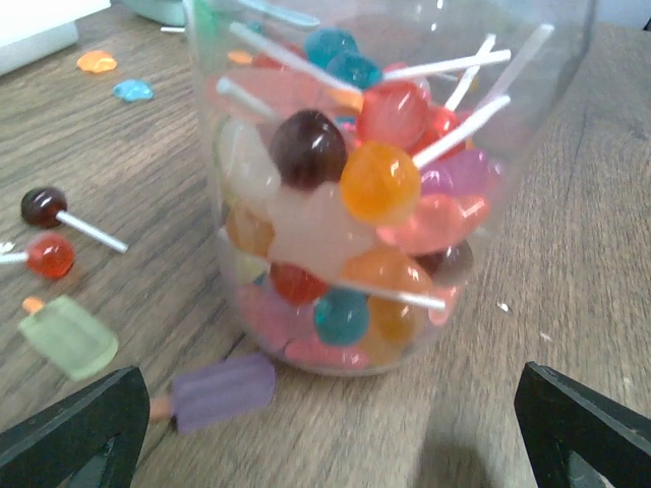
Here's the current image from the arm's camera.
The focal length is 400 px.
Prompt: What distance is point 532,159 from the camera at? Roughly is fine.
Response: 20 centimeters

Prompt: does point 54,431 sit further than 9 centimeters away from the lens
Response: No

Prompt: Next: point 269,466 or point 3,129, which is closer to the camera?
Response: Point 269,466

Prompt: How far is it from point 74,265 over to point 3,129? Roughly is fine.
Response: 10 centimeters

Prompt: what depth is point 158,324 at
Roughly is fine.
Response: 11 centimeters

